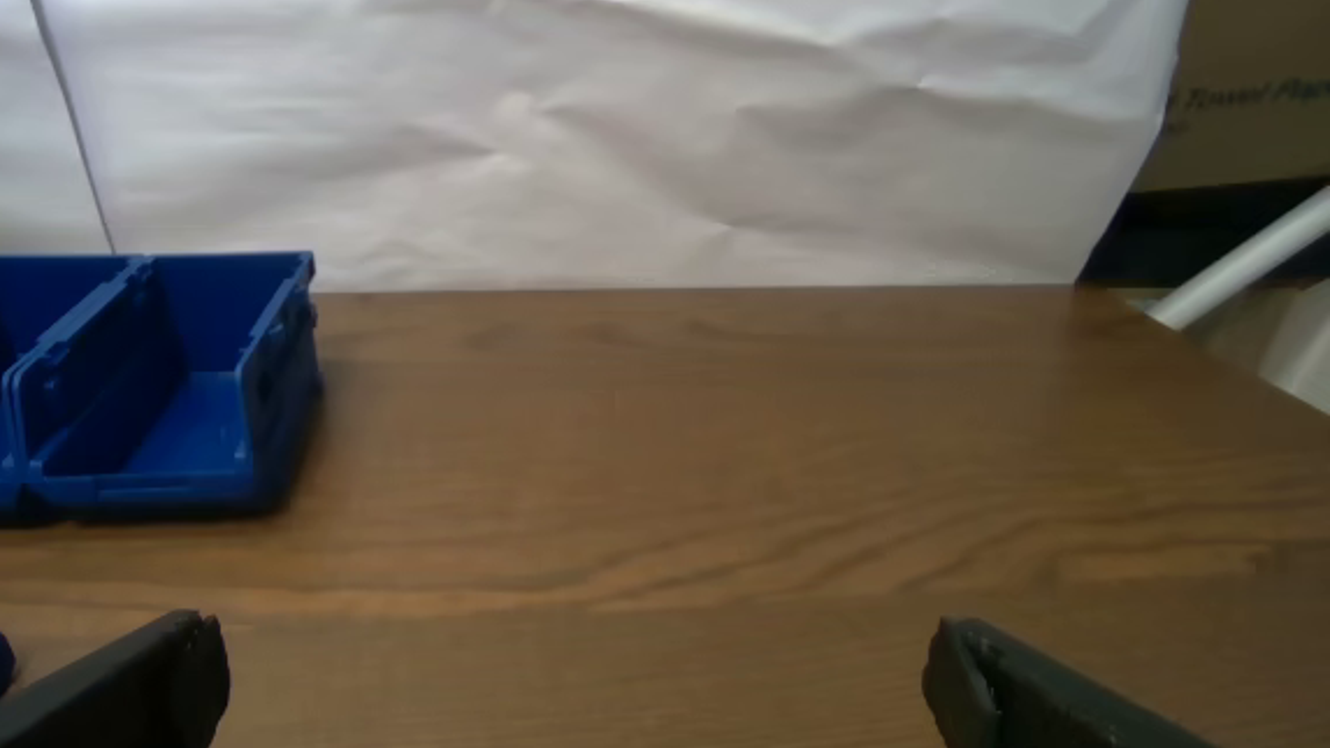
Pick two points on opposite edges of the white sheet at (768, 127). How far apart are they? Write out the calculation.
True span ≈ 80.0 cm
Edges: (87, 127), (1159, 127)
Apparent span = 1159 - 87 = 1072 px
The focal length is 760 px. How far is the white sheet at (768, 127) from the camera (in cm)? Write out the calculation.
Depth = focal length · true span / apparent span = 760 · 80.0 / 1072 = 56.7 cm
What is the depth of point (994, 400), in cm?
49.3
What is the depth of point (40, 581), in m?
0.33
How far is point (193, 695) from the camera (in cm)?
8.9
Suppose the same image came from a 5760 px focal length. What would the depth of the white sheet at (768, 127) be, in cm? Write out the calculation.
Depth = focal length · true span / apparent span = 5760 · 80.0 / 1072 = 429.9 cm
